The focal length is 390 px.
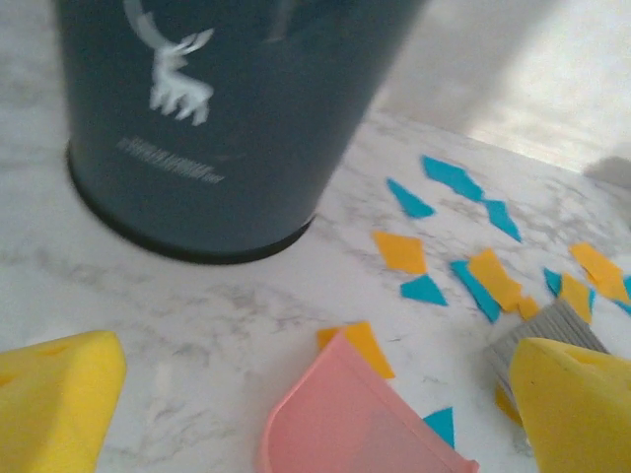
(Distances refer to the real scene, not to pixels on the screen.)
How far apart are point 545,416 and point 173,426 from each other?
224 mm

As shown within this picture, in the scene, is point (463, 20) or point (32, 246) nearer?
point (32, 246)

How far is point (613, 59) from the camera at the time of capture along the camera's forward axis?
516 mm

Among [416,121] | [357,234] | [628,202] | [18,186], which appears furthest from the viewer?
[628,202]

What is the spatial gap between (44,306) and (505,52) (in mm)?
572

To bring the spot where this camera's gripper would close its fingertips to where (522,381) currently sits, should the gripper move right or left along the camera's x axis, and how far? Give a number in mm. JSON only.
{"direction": "right", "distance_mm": 49}

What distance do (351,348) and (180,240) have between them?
0.523ft

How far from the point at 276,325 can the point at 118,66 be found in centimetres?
20.5

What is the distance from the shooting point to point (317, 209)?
398 millimetres

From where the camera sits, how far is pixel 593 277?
20.03 inches

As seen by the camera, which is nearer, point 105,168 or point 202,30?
point 202,30

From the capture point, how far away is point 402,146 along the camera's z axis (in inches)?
20.80

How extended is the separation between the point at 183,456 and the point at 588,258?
55.8 cm

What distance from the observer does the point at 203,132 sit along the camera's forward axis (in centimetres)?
21.6

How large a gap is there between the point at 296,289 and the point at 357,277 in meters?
0.07

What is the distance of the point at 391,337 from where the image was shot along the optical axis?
1.111 feet

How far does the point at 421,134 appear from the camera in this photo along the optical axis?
1.863ft

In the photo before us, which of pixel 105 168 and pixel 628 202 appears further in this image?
pixel 628 202

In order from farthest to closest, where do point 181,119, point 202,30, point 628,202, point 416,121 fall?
1. point 628,202
2. point 416,121
3. point 181,119
4. point 202,30

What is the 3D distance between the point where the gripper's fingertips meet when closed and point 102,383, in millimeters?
51

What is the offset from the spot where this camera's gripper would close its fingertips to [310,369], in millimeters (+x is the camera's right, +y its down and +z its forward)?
(-4, 69, 189)

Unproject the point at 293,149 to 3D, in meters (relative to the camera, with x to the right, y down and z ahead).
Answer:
(-0.013, -0.053, 0.242)

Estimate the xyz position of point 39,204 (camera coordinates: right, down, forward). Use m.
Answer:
(-0.209, -0.023, 0.292)

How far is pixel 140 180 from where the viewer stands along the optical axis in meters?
0.25

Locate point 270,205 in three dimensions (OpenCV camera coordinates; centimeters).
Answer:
(-3.2, -2.2, 28.5)

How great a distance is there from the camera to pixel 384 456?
0.900 feet

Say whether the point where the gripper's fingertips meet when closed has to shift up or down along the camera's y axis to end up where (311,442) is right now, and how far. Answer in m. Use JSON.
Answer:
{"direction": "down", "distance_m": 0.112}
